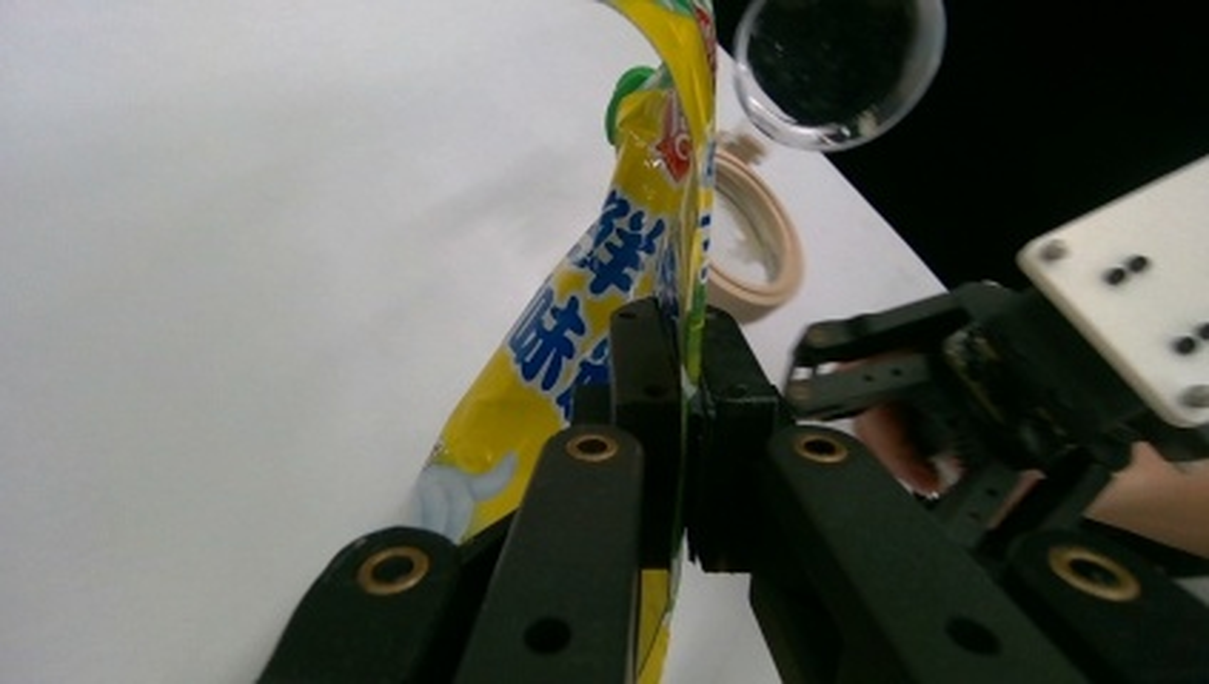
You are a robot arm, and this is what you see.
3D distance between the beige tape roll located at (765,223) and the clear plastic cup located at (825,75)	66 millimetres.
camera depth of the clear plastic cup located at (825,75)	261 millimetres.
